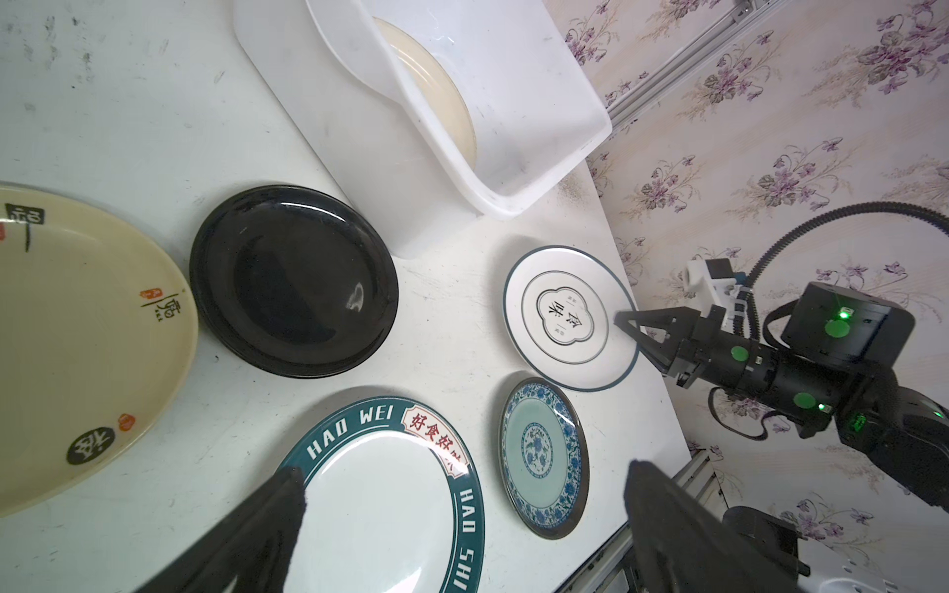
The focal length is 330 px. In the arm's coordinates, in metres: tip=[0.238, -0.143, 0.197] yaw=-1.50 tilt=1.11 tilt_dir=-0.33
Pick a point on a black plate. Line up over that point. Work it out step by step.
Black plate: pixel (294, 282)
Going straight down, the gripper lands at: (291, 491)
Offset right in the image ≈ -0.032 m
Offset up in the image ≈ 0.135 m
Image right, in the arm's axes = (cos(yaw), sin(yaw)) = (cos(-1.50), sin(-1.50)) = (0.071, -0.997)
Image up, in the arm's axes = (-sin(yaw), cos(yaw)) = (0.997, 0.071)
Move = offset right × image right + offset up × image up = -0.032 × (0.071, -0.997) + 0.135 × (0.997, 0.071) = (0.132, 0.041) m
Target = tip + move = (0.238, -0.143) + (0.132, 0.041) = (0.370, -0.102) m
Distance to move = √(0.132² + 0.041²) = 0.138 m
Lined up before moving (within 0.02 m)? 0.138 ≥ 0.02, so no
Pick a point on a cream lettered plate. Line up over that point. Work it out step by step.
Cream lettered plate: pixel (97, 305)
Going straight down, the gripper lands at: (291, 491)
Offset right in the image ≈ -0.127 m
Offset up in the image ≈ 0.087 m
Image right, in the arm's axes = (cos(yaw), sin(yaw)) = (cos(-1.50), sin(-1.50)) = (0.071, -0.997)
Image up, in the arm's axes = (-sin(yaw), cos(yaw)) = (0.997, 0.071)
Move = offset right × image right + offset up × image up = -0.127 × (0.071, -0.997) + 0.087 × (0.997, 0.071) = (0.078, 0.133) m
Target = tip + move = (0.238, -0.143) + (0.078, 0.133) = (0.316, -0.010) m
Distance to move = √(0.078² + 0.133²) = 0.154 m
Lined up before moving (within 0.02 m)? 0.154 ≥ 0.02, so no
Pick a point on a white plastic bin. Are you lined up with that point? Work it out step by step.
White plastic bin: pixel (334, 72)
Going straight down, the gripper lands at: (291, 491)
Offset right in the image ≈ -0.054 m (measured in the arm's xy plane; from this camera angle, the point appears right of the landing spot)
Offset up in the image ≈ 0.255 m
Image right, in the arm's axes = (cos(yaw), sin(yaw)) = (cos(-1.50), sin(-1.50)) = (0.071, -0.997)
Image up, in the arm's axes = (-sin(yaw), cos(yaw)) = (0.997, 0.071)
Move = offset right × image right + offset up × image up = -0.054 × (0.071, -0.997) + 0.255 × (0.997, 0.071) = (0.250, 0.072) m
Target = tip + move = (0.238, -0.143) + (0.250, 0.072) = (0.488, -0.071) m
Distance to move = √(0.250² + 0.072²) = 0.260 m
Lined up (within 0.02 m)? 0.260 ≥ 0.02, so no
